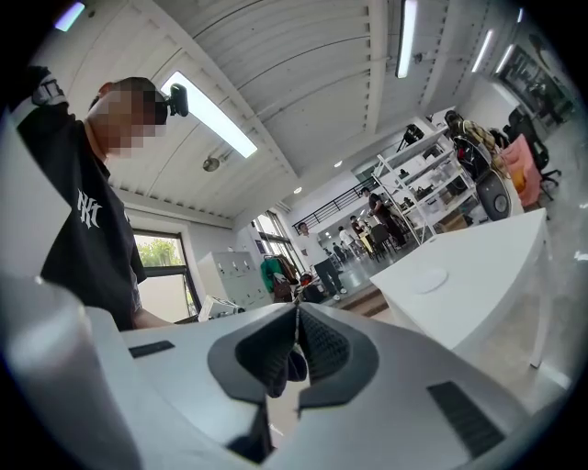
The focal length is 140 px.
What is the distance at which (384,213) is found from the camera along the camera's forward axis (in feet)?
10.144

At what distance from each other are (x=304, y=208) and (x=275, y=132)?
326.1cm

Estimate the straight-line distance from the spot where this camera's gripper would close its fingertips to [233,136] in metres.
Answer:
1.712

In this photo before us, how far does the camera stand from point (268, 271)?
3194 mm

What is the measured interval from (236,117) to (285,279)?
10.322 feet

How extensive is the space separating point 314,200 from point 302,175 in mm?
2076

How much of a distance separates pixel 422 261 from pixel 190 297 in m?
2.849

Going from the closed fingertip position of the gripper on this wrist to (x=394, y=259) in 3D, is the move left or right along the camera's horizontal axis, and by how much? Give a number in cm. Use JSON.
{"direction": "right", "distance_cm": 217.6}

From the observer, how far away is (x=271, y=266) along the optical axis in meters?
3.234

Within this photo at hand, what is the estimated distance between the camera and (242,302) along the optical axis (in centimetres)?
177.9

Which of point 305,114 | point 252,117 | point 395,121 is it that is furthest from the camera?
point 395,121

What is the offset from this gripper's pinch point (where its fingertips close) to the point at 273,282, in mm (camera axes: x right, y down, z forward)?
(-525, 1131, 3022)

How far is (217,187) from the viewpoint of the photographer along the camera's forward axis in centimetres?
216.0

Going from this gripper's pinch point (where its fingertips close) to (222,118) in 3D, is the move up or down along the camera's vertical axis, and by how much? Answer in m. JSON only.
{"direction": "up", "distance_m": 1.152}

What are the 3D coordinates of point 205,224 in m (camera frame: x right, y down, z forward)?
(-1.828, -0.156, 2.500)

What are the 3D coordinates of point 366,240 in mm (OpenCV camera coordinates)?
(1821, 229, 3358)

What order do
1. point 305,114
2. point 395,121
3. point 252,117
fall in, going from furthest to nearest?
point 395,121 > point 305,114 > point 252,117

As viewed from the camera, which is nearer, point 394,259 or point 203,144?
point 203,144

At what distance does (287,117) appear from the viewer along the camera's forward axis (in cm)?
164.6

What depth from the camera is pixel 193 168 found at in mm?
1597

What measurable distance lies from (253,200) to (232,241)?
3.453 ft

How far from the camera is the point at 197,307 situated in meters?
1.735

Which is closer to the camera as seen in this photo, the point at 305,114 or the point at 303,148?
the point at 305,114

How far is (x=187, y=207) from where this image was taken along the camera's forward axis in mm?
2117

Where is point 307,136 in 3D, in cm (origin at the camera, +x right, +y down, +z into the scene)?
(19.9, -167.8, 213.0)

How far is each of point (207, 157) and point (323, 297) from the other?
10.796 feet

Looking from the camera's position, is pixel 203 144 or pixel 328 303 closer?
pixel 203 144
